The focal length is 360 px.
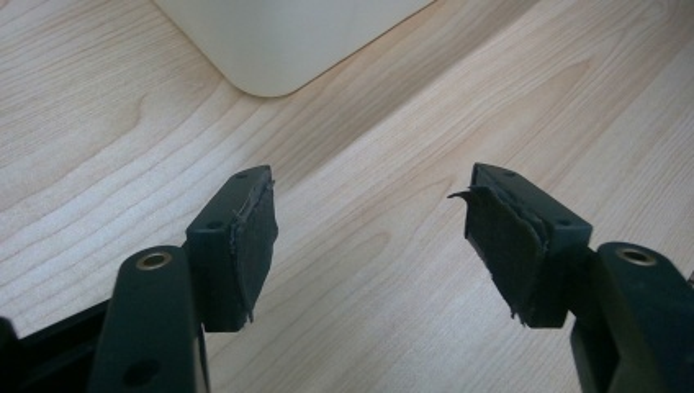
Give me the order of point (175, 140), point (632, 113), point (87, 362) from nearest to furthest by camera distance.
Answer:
point (87, 362) → point (175, 140) → point (632, 113)

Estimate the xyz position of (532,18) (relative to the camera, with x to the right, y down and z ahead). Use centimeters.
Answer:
(12.9, -12.4, 24.5)

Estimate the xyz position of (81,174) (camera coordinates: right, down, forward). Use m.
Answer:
(-0.120, -0.010, 0.158)

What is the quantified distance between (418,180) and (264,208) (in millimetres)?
108

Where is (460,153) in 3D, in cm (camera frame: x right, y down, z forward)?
(6.2, -2.4, 19.6)

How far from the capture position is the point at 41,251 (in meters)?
0.14

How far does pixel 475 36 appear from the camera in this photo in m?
0.23

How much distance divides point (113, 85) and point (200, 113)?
4.5 cm

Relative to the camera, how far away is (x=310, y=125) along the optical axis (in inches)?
7.32

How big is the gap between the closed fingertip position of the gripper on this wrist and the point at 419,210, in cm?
7.3

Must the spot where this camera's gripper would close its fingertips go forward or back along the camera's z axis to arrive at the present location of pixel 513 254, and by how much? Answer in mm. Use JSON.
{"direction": "back", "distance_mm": 28}

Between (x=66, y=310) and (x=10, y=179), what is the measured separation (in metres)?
0.06

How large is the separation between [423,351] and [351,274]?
0.05 meters

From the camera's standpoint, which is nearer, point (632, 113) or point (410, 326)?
point (410, 326)

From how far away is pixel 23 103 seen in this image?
0.17 metres

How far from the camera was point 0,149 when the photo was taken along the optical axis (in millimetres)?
156

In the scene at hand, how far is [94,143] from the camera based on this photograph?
164mm

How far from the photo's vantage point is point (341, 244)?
6.56 inches

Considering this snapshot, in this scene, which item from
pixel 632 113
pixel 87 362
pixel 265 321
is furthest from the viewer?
pixel 632 113

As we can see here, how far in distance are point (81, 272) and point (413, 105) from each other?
0.18m

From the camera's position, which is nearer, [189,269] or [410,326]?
[189,269]

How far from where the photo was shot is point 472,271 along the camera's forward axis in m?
0.17

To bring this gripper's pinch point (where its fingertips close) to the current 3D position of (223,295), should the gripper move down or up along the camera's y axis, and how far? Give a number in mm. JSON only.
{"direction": "down", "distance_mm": 19}

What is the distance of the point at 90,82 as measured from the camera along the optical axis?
0.17 metres

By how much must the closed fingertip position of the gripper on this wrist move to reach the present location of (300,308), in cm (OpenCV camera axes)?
(-3.0, 4.7, 4.2)

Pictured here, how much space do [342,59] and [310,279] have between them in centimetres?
12.2

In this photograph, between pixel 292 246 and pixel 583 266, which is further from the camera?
pixel 292 246
